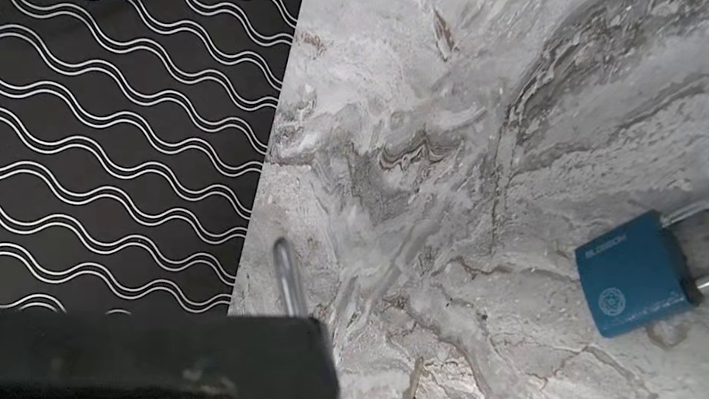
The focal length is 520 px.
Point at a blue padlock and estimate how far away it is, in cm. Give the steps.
Location: (641, 286)
Edges: (655, 211), (690, 308)
Size in pixels = sqrt((690 - 655)^2 + (308 - 211)^2) = 103 px
Physical size: about 3.6 cm
Depth = focal length * physical size / size in pixels = 520 * 3.6 / 103 = 18.2 cm
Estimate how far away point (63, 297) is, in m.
0.56
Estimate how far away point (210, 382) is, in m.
0.08
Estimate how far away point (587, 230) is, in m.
0.23
